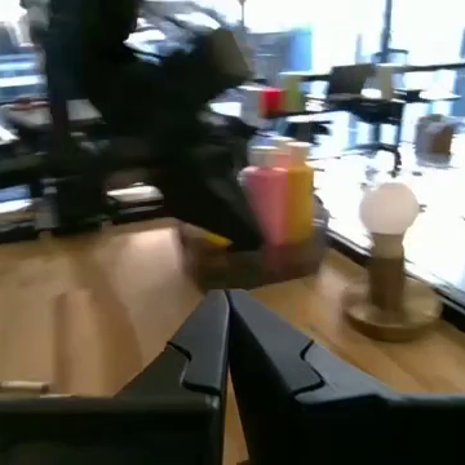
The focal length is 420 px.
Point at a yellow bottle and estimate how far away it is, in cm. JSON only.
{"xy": [301, 173], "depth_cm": 52.5}
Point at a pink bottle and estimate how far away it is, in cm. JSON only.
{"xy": [264, 178], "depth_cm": 51.8}
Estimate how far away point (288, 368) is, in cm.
6.5
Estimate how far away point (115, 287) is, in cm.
56.5
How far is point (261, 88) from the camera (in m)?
2.383
